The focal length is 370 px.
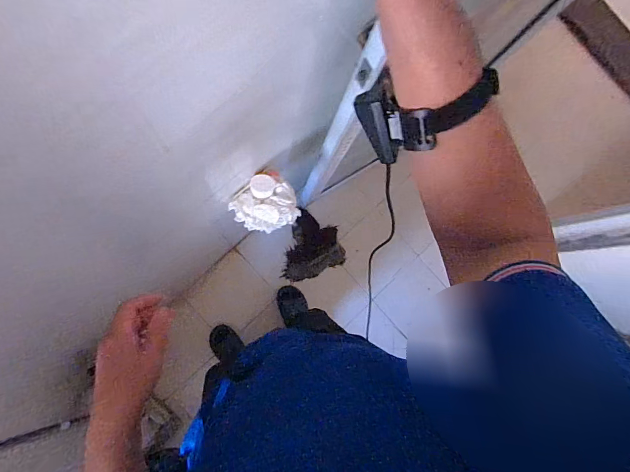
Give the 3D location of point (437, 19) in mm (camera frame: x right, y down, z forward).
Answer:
(85, -150, 262)

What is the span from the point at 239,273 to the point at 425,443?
3.780 ft

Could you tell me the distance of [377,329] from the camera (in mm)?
1753

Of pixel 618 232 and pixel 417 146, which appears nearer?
pixel 417 146

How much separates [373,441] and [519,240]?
1.708 feet

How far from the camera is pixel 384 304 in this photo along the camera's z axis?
1750mm

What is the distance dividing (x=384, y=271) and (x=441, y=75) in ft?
4.892

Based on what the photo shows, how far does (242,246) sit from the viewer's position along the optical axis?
5.470 feet

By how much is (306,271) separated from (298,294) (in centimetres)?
11.5

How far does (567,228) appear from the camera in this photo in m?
1.646

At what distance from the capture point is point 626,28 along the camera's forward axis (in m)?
2.120

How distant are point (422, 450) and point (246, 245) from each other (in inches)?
46.23

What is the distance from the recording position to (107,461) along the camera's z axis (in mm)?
399

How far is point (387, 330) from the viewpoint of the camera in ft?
5.726

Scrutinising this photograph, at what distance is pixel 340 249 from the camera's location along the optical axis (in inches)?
67.73

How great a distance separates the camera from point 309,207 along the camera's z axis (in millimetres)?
1696

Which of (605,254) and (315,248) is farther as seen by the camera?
(315,248)

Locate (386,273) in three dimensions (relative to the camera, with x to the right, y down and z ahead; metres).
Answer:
(0.336, 0.179, 1.724)

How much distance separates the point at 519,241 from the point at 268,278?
4.685ft

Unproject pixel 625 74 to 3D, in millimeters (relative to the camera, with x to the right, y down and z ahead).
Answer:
(1579, -818, 1920)

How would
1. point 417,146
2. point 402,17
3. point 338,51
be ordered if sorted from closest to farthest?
point 402,17 < point 417,146 < point 338,51

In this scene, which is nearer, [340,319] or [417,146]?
[417,146]

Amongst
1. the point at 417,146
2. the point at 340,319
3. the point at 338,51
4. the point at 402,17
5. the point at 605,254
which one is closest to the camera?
the point at 402,17
